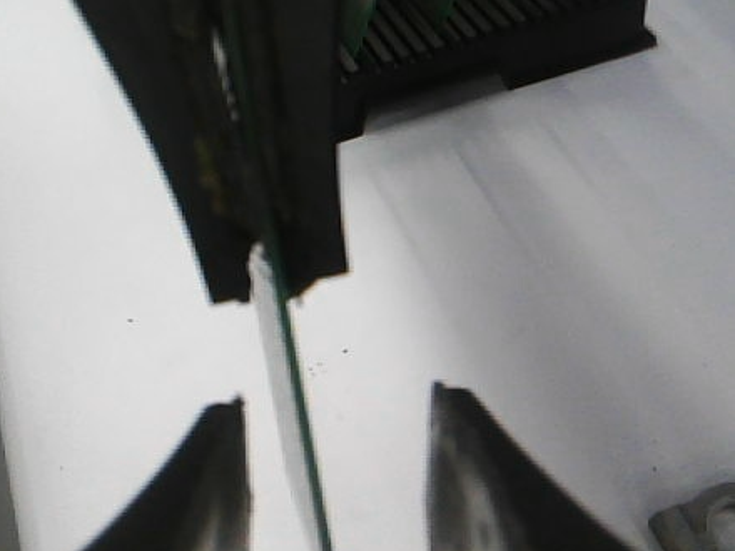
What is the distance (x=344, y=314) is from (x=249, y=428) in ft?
0.214

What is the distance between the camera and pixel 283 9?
8.9 centimetres

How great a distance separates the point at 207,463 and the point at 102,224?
316 millimetres

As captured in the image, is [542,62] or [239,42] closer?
[239,42]

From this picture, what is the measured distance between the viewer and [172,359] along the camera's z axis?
347 millimetres

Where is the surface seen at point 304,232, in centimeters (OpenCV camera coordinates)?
(-0.8, -0.5, 9.9)

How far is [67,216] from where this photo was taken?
1.275 feet

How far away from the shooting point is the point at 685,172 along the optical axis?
0.413 metres

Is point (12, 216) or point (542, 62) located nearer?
point (12, 216)

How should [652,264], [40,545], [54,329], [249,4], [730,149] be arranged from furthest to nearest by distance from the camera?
1. [730,149]
2. [652,264]
3. [54,329]
4. [40,545]
5. [249,4]

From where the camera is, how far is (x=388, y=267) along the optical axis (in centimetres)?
37.7

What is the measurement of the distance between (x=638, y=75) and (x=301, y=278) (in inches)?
15.67

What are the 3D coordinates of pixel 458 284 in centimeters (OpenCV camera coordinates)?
(4.1, 0.4, 37.3)

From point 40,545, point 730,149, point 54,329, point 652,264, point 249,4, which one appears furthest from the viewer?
point 730,149

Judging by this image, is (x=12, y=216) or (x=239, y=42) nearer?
(x=239, y=42)

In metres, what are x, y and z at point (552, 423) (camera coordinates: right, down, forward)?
(0.073, 0.058, 0.336)

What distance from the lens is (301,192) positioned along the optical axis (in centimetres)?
9.7

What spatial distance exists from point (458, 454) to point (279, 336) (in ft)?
0.101

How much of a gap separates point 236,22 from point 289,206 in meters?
0.022

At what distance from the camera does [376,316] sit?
363 mm

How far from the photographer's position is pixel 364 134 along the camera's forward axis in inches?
16.69

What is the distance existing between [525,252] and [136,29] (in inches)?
12.29

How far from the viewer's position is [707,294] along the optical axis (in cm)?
37.3
